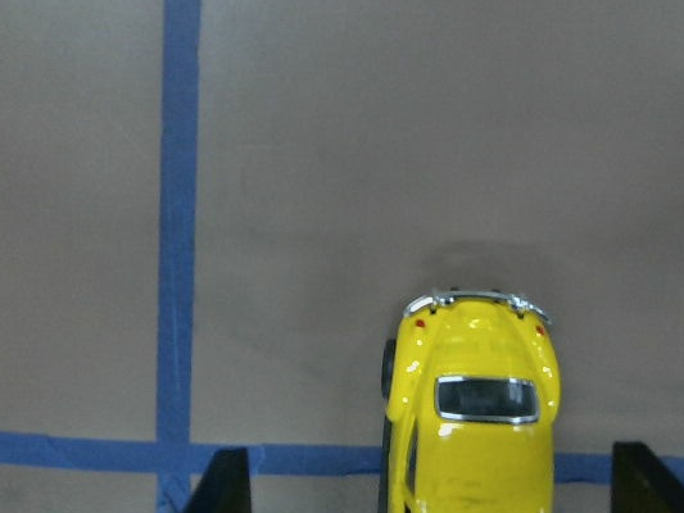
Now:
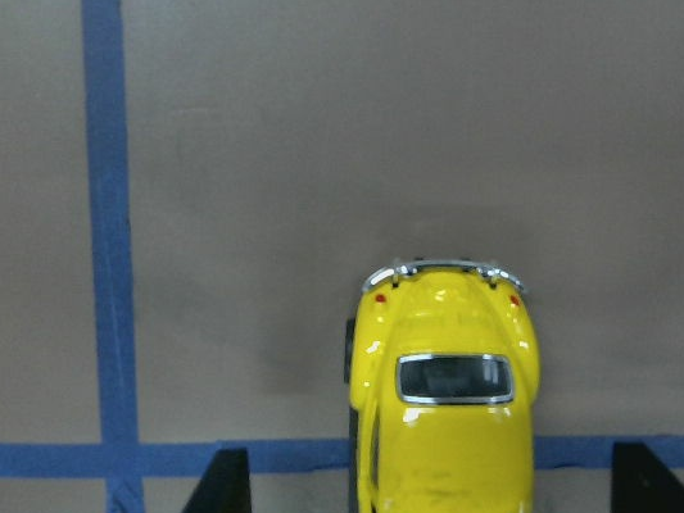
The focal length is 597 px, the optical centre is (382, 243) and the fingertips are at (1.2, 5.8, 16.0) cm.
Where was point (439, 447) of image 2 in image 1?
[470, 459]
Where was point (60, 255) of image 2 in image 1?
[130, 271]
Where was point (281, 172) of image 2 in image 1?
[333, 205]
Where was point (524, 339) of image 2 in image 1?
[547, 365]
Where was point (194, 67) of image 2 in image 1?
[261, 109]
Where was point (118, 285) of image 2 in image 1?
[180, 299]
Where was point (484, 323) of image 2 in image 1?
[513, 350]
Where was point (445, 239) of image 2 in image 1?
[477, 270]
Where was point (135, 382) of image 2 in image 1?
[190, 388]
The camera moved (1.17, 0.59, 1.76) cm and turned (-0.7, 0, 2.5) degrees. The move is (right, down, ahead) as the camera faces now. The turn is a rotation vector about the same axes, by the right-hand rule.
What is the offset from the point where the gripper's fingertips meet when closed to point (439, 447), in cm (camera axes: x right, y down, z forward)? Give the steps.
In image 1: (470, 459)
Lens distortion: small
With the camera's turn undone = (470, 459) rotated by (0.7, 0, -2.5) degrees = (479, 447)
Parallax in x = 479 - 439 = 40 px
Pixels from centre = 479 - 382 = 97 px
Depth = (focal length * move right - pixels from centre * move ahead) / parallax = (597 * 1.17 - 97 * 1.76) / 40 = (698.49 - 170.72) / 40 = 527.77 / 40 = 13.2 cm
Right of the camera = (x - centre x) * depth / focal length = (439 - 382) * 13.2 / 597 = 1.3 cm
Down from the camera = (y - centre y) * depth / focal length = (447 - 243) * 13.2 / 597 = 4.5 cm
From the fingertips = (right, down, depth) - fingertips = (1.3, 4.5, 13.2) - (1.2, 5.8, 16.0) = (0.1, -1.3, -2.8) cm
Between the fingers? maybe
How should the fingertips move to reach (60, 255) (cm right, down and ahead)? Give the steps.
In image 1: (130, 271)
Lens distortion: small
With the camera's turn undone = (130, 271) rotated by (0.7, 0, -2.5) degrees = (131, 275)
Parallax in x = 131 - 60 = 71 px
Pixels from centre = 131 - 382 = -251 px
Depth = (focal length * move right - pixels from centre * move ahead) / parallax = (597 * 1.17 - (-251) * 1.76) / 71 = (698.49 - (-441.76)) / 71 = 1140.25 / 71 = 16.1 cm
Right of the camera = (x - centre x) * depth / focal length = (60 - 382) * 16.1 / 597 = -8.7 cm
Down from the camera = (y - centre y) * depth / focal length = (255 - 243) * 16.1 / 597 = 0.3 cm
From the fingertips = (right, down, depth) - fingertips = (-8.7, 0.3, 16.1) - (1.2, 5.8, 16.0) = (-9.9, -5.5, 0.1) cm
Between the fingers? no
